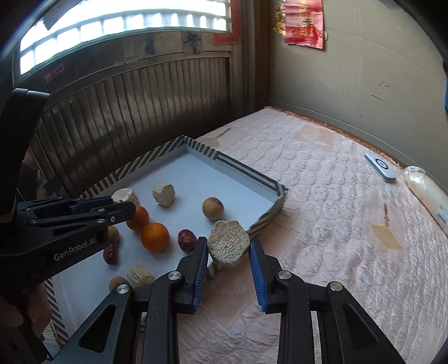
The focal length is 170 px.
To grasp the small brown fruit at pixel (212, 206), the gripper must open about 2.5 cm.
The wrinkled red date at pixel (187, 240) lies at roughly 17.6 cm from the camera.
